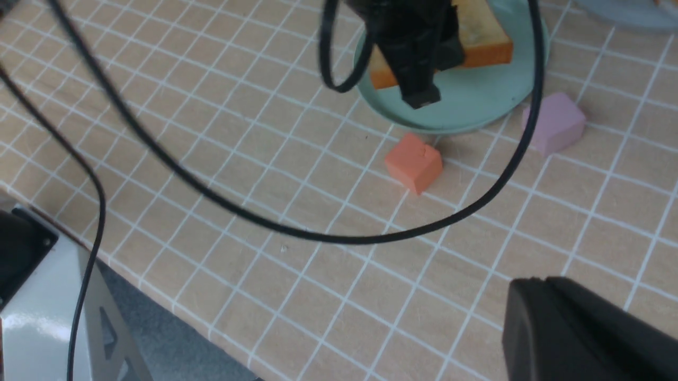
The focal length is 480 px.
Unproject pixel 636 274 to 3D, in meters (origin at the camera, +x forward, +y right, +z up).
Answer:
(0.365, 0.217, -0.057)

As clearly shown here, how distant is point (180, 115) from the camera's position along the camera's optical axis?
55.4 cm

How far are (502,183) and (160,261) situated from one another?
1.100 feet

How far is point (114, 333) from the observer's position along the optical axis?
21.65 inches

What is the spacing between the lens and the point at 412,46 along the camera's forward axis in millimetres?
313

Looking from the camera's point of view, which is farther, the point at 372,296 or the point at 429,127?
the point at 429,127

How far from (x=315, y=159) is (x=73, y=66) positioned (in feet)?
1.286

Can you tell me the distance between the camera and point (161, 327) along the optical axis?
1.248m

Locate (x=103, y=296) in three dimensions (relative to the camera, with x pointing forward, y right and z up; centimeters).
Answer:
(53.8, -27.4, -10.8)

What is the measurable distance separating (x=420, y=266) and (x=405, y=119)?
0.479 feet

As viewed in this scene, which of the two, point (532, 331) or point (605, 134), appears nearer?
point (532, 331)

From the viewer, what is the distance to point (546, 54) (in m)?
0.457

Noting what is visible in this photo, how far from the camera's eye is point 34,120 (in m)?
0.615

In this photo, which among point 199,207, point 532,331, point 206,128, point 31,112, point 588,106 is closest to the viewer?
point 532,331

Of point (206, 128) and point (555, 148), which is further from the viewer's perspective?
point (206, 128)

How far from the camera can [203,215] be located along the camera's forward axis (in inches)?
19.27

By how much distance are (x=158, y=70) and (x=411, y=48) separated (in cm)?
39.9

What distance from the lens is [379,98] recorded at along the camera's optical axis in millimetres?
484

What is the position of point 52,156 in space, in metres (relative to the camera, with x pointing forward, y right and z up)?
(0.579, -0.356, 0.051)

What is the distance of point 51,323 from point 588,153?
533 mm

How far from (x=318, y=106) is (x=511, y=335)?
1.408ft

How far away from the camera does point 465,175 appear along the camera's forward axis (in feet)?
1.422

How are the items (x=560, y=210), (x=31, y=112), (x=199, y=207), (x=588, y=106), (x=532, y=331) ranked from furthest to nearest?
1. (x=31, y=112)
2. (x=199, y=207)
3. (x=588, y=106)
4. (x=560, y=210)
5. (x=532, y=331)
